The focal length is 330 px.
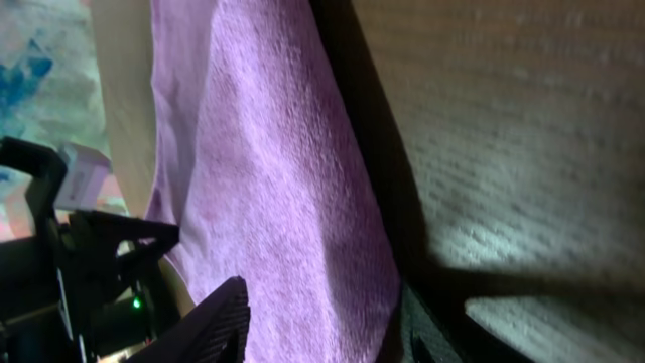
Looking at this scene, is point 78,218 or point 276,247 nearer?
point 276,247

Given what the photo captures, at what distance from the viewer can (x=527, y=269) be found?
7.0 cm

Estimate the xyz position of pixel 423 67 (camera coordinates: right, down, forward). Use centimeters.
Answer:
(2.6, -2.9, 8.2)

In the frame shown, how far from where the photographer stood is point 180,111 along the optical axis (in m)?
0.24

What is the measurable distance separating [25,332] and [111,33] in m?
0.41

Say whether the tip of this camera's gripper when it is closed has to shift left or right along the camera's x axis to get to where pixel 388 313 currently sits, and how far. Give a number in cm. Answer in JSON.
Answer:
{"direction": "right", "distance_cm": 2.2}

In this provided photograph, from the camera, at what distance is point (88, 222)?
0.26 meters

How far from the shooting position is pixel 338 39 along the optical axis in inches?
4.16

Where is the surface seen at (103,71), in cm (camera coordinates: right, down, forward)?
(-44.1, -22.2, 66.0)

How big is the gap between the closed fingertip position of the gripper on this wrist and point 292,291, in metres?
0.06

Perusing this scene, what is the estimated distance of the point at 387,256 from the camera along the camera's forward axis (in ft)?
0.33

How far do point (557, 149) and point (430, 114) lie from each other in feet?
0.10

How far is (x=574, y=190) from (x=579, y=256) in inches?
0.51

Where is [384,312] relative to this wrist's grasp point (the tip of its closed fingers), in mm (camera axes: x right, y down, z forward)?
(21, 7, 8)

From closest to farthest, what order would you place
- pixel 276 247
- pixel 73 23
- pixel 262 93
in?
pixel 262 93, pixel 276 247, pixel 73 23

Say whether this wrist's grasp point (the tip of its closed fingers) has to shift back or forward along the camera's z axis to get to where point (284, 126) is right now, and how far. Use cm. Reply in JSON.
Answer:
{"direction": "forward", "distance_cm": 1.9}

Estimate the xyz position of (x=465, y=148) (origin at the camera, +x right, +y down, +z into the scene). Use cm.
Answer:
(3.4, -0.7, 7.7)

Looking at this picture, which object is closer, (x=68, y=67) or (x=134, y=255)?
(x=134, y=255)

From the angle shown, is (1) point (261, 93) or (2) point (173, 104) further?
(2) point (173, 104)

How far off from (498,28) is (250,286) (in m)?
0.16

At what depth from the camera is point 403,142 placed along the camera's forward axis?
9.1cm

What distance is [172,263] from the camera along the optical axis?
321 mm

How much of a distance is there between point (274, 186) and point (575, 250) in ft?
0.35

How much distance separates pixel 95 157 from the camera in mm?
232

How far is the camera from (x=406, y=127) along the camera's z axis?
89mm

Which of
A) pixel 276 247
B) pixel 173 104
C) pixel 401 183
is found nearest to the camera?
pixel 401 183
